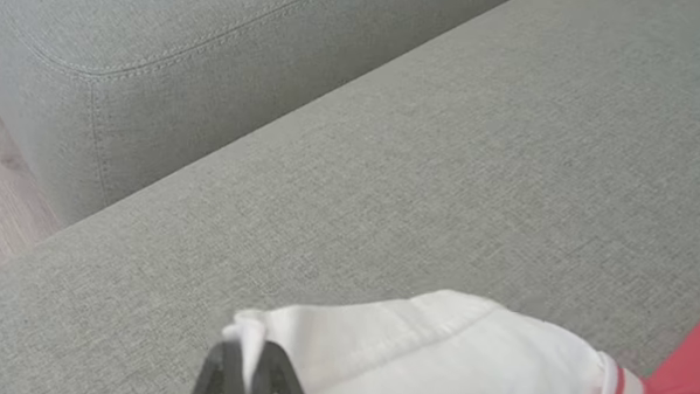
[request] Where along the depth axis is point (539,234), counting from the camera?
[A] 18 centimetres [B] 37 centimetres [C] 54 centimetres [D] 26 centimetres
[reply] [D]
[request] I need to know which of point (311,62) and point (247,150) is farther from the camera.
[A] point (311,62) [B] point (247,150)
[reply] [A]
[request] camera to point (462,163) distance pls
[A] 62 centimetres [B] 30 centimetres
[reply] [B]
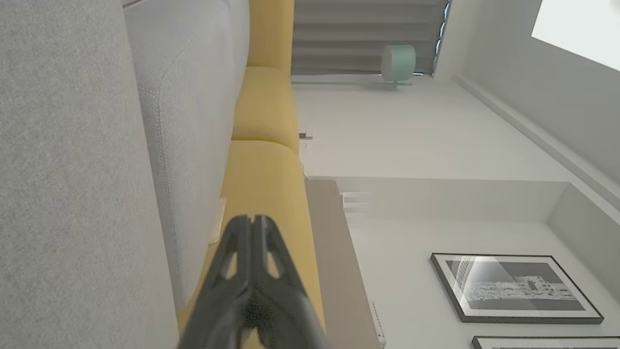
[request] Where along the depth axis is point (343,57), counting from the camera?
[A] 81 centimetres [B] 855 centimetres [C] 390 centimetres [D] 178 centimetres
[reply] [C]
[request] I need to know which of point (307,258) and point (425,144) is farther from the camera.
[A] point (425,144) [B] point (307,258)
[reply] [A]
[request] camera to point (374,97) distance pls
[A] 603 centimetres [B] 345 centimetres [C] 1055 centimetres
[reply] [B]
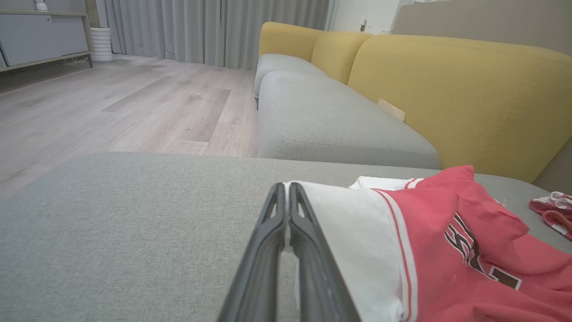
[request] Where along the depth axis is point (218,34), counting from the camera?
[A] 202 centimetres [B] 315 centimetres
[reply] [B]
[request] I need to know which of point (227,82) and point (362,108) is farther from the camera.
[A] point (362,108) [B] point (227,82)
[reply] [B]
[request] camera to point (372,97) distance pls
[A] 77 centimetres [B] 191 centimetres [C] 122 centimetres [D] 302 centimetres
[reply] [C]
